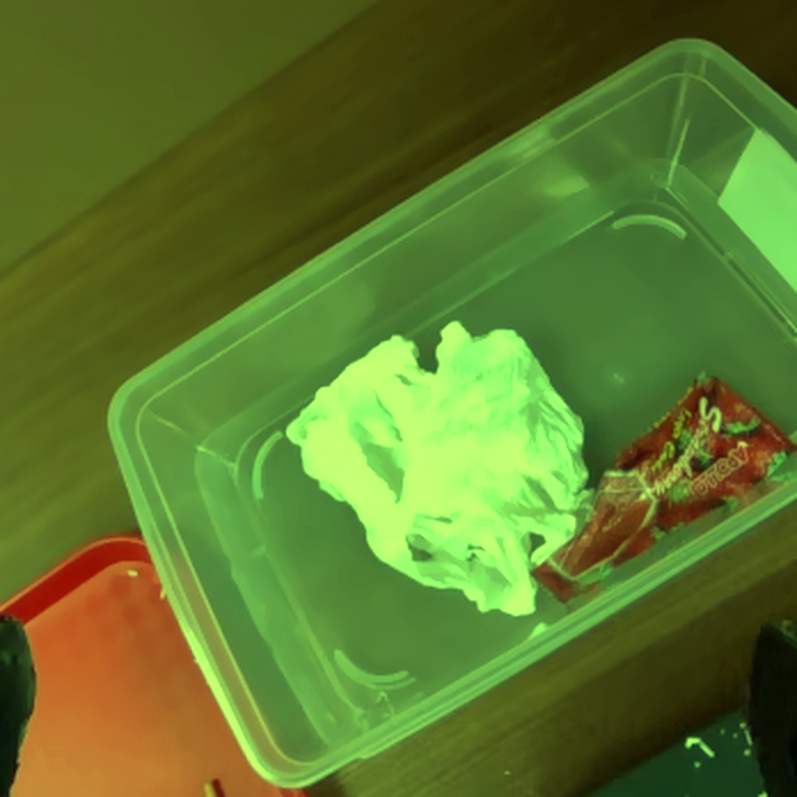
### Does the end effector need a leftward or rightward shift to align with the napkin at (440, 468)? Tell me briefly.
The answer is right.

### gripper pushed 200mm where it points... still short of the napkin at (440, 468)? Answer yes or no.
yes

